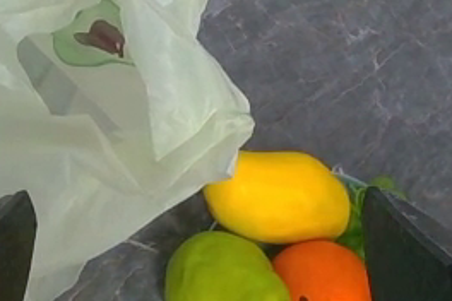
Which of the yellow mango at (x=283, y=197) or the orange at (x=324, y=274) sits with a smaller gap to the image's lower border?
=> the orange
Someone directly in front of the camera, looking back at it, wants to face the orange at (x=324, y=274). Should they turn left or right?
=> left
If this photo were flipped upside down, would the orange at (x=324, y=274) appear above the yellow mango?
=> yes
